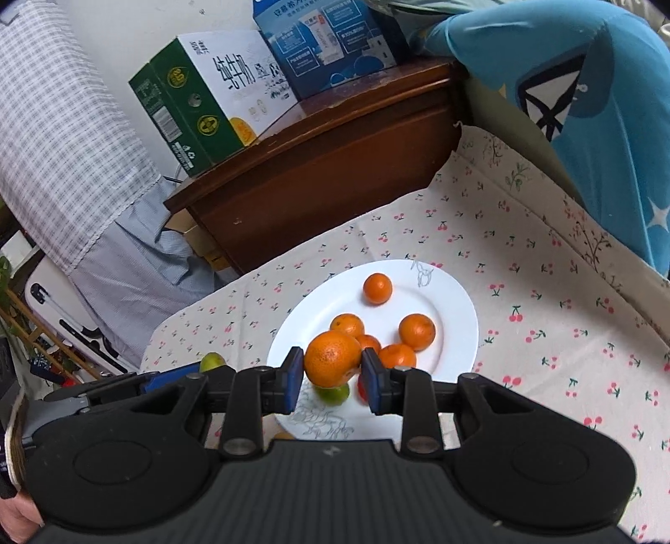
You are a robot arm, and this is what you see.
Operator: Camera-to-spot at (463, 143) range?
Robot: About 358 mm from the camera.
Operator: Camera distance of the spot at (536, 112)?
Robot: I'd estimate 184 mm.
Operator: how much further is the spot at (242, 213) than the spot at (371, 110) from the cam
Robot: The spot at (242, 213) sits 124 mm further back.
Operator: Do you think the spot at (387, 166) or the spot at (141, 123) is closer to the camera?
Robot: The spot at (387, 166), by the look of it.
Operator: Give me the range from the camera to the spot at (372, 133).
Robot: It's roughly 384 mm from the lens.
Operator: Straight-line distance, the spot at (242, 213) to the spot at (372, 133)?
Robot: Roughly 235 mm in a straight line.
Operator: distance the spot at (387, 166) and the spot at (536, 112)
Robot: I get 249 mm.
